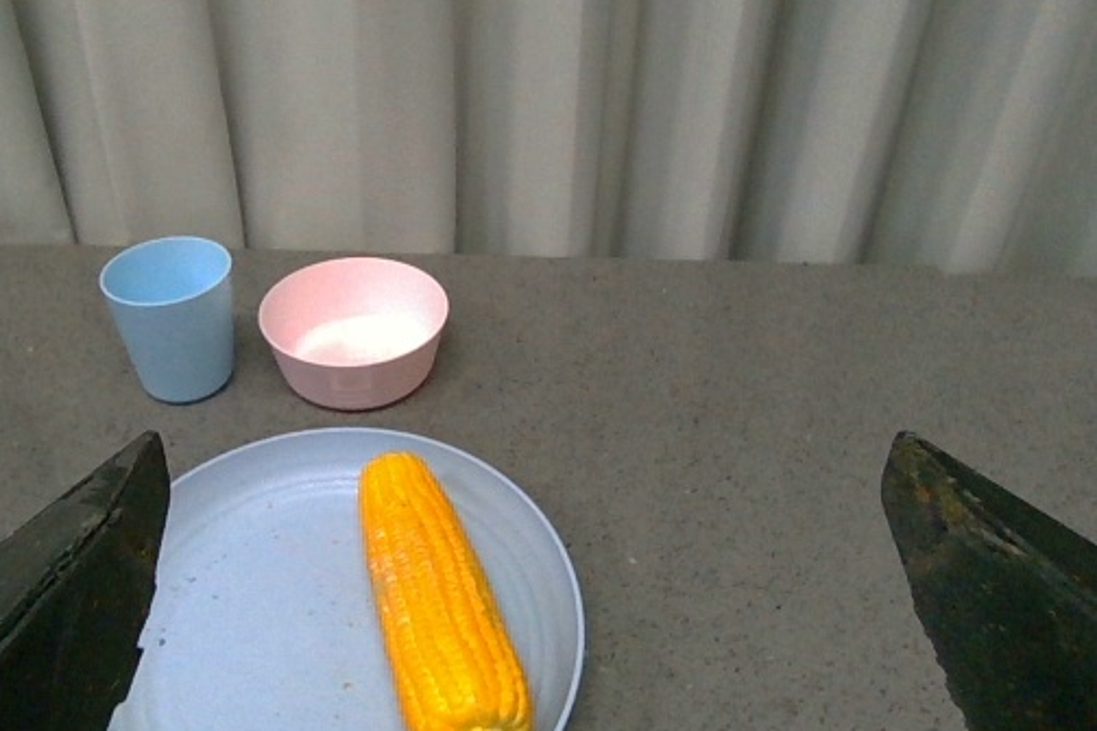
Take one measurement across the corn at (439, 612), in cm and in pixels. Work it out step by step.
Actual size: about 4.8 cm
Edges: (381, 628), (493, 599)
Size in pixels = sqrt((493 - 381)^2 + (628 - 599)^2) = 116 px
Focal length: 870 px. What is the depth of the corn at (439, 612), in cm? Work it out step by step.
Depth = focal length * actual size / size in pixels = 870 * 4.8 / 116 = 36.0 cm
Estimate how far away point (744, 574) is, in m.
0.43
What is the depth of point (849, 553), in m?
0.44
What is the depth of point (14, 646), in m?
0.07
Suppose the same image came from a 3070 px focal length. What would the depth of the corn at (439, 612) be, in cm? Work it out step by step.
Depth = focal length * actual size / size in pixels = 3070 * 4.8 / 116 = 127.0 cm
